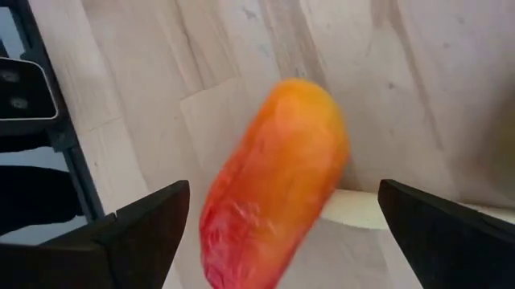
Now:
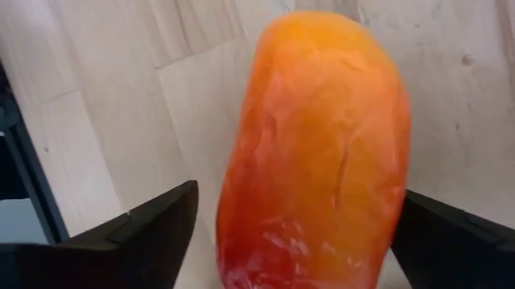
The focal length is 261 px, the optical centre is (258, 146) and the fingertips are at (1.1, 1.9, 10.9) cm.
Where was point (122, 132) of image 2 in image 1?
[154, 147]
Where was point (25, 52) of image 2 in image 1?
[82, 92]
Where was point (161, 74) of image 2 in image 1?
[182, 103]
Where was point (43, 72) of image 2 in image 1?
[95, 106]
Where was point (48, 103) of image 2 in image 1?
[98, 129]
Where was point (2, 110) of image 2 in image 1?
[63, 135]
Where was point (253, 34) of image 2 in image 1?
[247, 73]
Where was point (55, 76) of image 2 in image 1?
[104, 108]
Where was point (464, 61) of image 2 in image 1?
[390, 86]
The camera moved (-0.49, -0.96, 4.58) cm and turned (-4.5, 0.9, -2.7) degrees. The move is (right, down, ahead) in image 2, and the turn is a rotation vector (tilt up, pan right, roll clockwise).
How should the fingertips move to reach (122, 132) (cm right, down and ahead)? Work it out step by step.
Match in image 1: (154, 147)
Lens distortion: small
Without the rotation = (154, 147) rotated by (4.5, -0.9, 2.7) degrees = (149, 121)
Disparity in x = 149 - 122 = 27 px
Pixels from centre = 149 - 258 = -109 px
Depth = (focal length * move right - pixels from centre * move ahead) / disparity = (261 * (-0.49) - (-109) * 4.58) / 27 = (-127.89 - (-499.22)) / 27 = 371.33 / 27 = 13.8 cm
Right of the camera = (x - centre x) * depth / focal length = (122 - 258) * 13.8 / 261 = -7.2 cm
Down from the camera = (y - centre y) * depth / focal length = (132 - 146) * 13.8 / 261 = -0.7 cm
From the fingertips = (right, down, depth) - fingertips = (-7.2, -0.7, 13.8) - (1.1, 1.9, 10.9) = (-8.3, -2.6, 2.9) cm
Is that point where the fingertips would close? no
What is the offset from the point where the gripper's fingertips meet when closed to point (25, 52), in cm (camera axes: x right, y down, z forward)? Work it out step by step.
Match in image 1: (82, 92)
Lens distortion: small
Without the rotation = (82, 92) rotated by (4.5, -0.9, 2.7) degrees = (75, 61)
Disparity in x = 75 - 25 = 50 px
Pixels from centre = 75 - 258 = -183 px
Depth = (focal length * move right - pixels from centre * move ahead) / disparity = (261 * (-0.49) - (-183) * 4.58) / 50 = (-127.89 - (-838.14)) / 50 = 710.25 / 50 = 14.2 cm
Right of the camera: about -12.9 cm
Down from the camera: about -5.2 cm
From the fingertips = (right, down, depth) - fingertips = (-12.9, -5.2, 14.2) - (1.1, 1.9, 10.9) = (-14.0, -7.1, 3.3) cm
Is that point where the fingertips would close? no
